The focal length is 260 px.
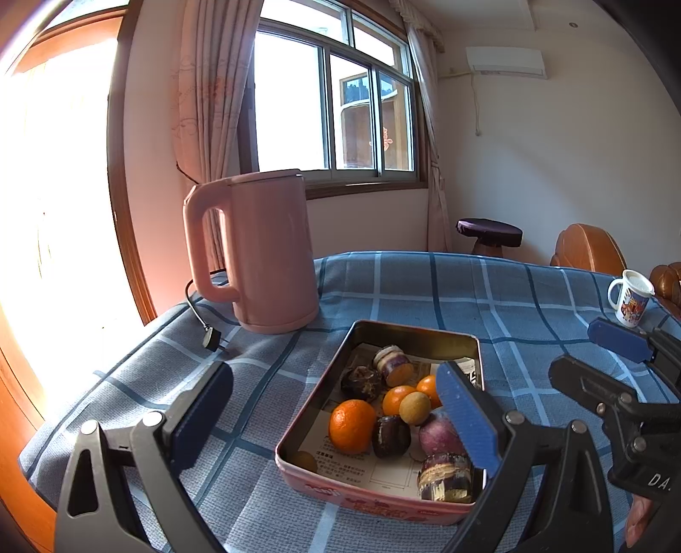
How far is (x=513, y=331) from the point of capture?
1.074 feet

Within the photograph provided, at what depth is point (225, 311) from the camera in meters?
0.41

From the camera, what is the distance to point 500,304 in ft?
1.28

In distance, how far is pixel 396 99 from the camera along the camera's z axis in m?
1.76

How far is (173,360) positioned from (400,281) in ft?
1.26

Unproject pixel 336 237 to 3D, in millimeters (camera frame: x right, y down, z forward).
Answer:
(22, -315, 1510)

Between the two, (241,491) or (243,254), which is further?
(243,254)

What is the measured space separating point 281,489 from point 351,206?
153.6 cm

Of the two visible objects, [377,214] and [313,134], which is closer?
[313,134]

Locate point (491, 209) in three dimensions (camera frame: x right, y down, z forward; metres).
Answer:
(1.554, -0.805, 2.122)

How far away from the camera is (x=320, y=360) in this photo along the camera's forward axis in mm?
314

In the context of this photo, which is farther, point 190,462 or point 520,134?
point 520,134

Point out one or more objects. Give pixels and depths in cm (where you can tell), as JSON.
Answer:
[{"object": "purple bulb", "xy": [440, 433], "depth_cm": 16.4}, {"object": "white printed mug", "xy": [629, 297]}, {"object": "cut purple sweet potato", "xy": [393, 363], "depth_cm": 25.5}, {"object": "pink metal tin", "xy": [408, 335], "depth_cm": 29.7}, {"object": "wooden chair", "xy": [587, 246]}, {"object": "tan round fruit", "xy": [414, 407], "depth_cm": 18.1}]

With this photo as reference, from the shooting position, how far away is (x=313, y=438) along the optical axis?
0.21m

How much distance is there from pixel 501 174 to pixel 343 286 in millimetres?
2415

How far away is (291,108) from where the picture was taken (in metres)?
1.13

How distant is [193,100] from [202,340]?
33.59 inches

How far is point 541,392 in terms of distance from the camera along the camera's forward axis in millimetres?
215
